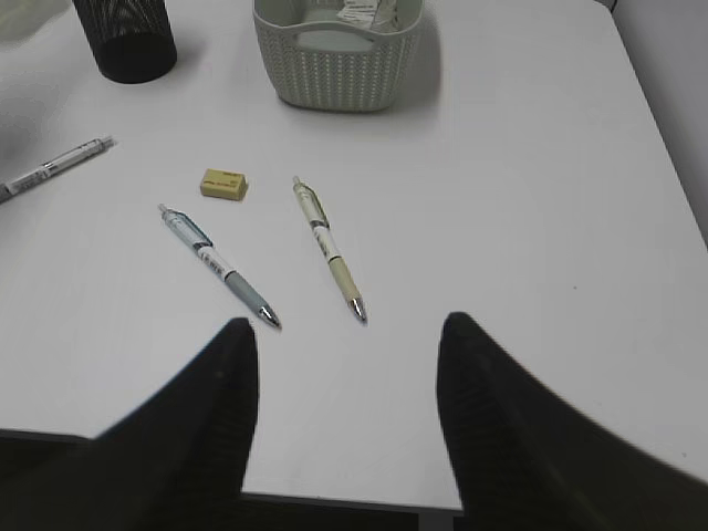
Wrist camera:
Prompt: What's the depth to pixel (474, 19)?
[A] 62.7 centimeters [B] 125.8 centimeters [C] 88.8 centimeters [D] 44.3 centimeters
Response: A

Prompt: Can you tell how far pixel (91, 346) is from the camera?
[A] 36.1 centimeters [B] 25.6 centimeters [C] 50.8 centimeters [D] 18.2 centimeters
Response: A

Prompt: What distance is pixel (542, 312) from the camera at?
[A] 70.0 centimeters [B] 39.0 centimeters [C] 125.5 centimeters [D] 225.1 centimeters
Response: B

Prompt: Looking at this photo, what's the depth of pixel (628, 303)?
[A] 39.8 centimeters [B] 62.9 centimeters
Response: A

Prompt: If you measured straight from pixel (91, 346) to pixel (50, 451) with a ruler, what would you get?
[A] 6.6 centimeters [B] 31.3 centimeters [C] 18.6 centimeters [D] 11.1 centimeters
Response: A

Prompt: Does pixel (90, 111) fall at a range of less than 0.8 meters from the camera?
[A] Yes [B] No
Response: A

